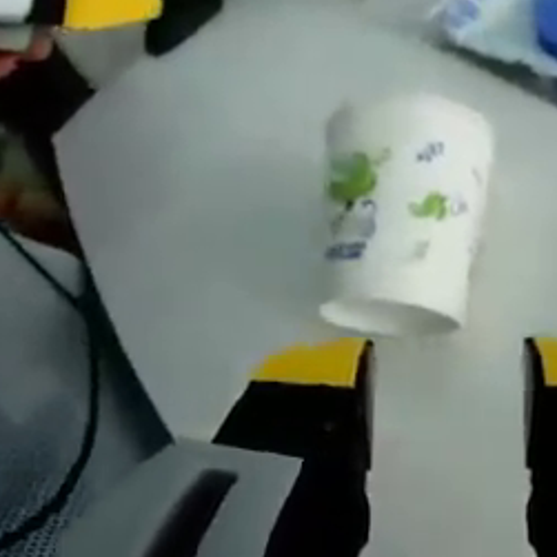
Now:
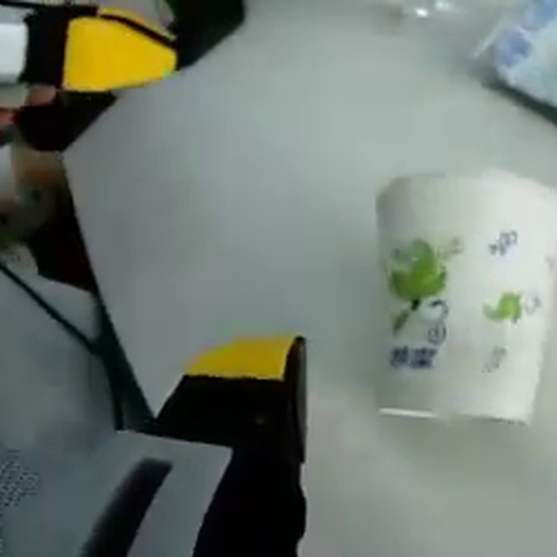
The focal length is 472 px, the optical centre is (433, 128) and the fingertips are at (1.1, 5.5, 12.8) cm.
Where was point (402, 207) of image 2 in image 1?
[344, 129]
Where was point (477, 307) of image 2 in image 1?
[404, 205]
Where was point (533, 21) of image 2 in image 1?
out of view
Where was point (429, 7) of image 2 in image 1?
out of view
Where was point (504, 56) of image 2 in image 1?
[453, 19]
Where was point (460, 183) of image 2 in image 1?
[394, 105]
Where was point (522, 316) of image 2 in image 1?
[447, 216]
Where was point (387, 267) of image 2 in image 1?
[327, 180]
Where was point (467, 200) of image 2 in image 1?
[399, 118]
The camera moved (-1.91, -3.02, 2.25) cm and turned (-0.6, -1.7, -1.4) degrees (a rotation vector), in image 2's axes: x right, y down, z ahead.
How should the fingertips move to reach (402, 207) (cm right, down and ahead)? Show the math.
Same point in image 1: (344, 129)
Lens distortion: small
Without the rotation = (344, 129) rotated by (0.6, 1.7, 1.4) degrees = (358, 122)
Disparity in y = 122 − 207 = -85 px
Pixels from centre = 122 − 128 = -6 px
Depth = (focal length × move down − pixels from centre × move ahead) / disparity = (472 × (-3.02) − (-6) × 2.25) / (-85) = (-1425.44 − (-13.5)) / (-85) = -1411.94 / (-85) = 16.6 cm
Right of the camera = (x − centre x) × depth / focal length = (402 − 433) × 16.6 / 472 = -1.1 cm
Down from the camera = (y − centre y) × depth / focal length = (207 − 128) × 16.6 / 472 = 2.8 cm
Offset = (right, down, depth) − fingertips = (-1.1, 2.8, 16.6) − (1.1, 5.5, 12.8) = (-2.2, -2.7, 3.8) cm
Between the fingers? no
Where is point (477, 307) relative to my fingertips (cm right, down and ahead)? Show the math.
Same point in image 1: (404, 205)
Lens distortion: too large to triangulate
Depth by eye ≈ 13.5 cm
Right of the camera ≈ 1.3 cm
Down from the camera ≈ 5.4 cm
Offset = (right, down, depth) − fingertips = (1.3, 5.4, 13.5) − (1.1, 5.5, 12.8) = (0.2, -0.1, 0.7) cm
Between the fingers? maybe
